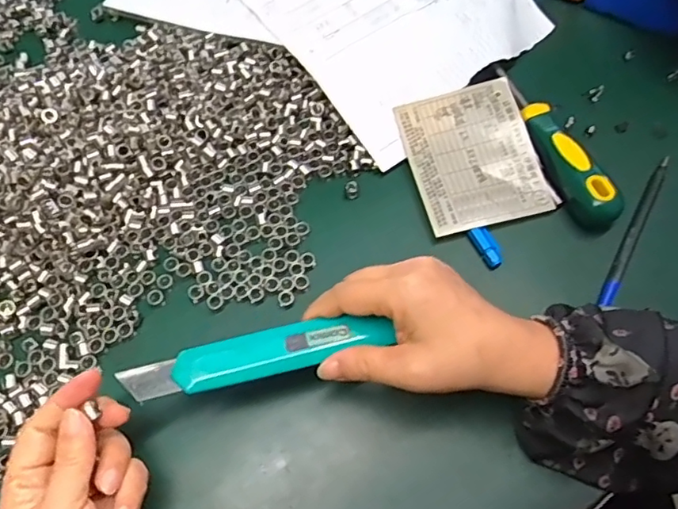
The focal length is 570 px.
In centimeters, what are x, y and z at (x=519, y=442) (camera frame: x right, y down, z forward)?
(10.8, 11.2, 33.8)

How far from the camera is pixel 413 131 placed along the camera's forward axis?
422 mm

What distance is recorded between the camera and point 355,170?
0.423 m

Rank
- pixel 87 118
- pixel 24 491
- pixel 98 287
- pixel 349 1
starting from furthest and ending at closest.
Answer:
1. pixel 349 1
2. pixel 87 118
3. pixel 98 287
4. pixel 24 491

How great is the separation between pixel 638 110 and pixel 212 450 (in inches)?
17.68

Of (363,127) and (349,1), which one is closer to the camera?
(363,127)

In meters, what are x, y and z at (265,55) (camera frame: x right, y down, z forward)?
(-0.060, -0.162, 0.460)

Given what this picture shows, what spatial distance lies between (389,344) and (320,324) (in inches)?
1.59

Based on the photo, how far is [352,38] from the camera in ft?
1.495

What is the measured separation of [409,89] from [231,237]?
0.180m

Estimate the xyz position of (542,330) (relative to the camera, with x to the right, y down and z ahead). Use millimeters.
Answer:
(111, 41, 309)

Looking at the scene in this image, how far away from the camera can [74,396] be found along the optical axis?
29.7 centimetres

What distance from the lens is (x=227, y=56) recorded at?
0.459m

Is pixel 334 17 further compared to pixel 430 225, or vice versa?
pixel 334 17

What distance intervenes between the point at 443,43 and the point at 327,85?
10.4 cm

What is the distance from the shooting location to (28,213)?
0.388 metres

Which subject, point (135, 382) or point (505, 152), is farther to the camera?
point (505, 152)

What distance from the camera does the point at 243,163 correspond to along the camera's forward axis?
1.391 ft

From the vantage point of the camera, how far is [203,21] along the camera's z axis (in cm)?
47.7

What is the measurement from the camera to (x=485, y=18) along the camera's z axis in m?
0.462

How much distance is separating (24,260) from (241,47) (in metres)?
0.233

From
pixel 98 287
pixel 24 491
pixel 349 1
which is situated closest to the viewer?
pixel 24 491

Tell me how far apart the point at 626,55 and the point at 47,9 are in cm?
50.1
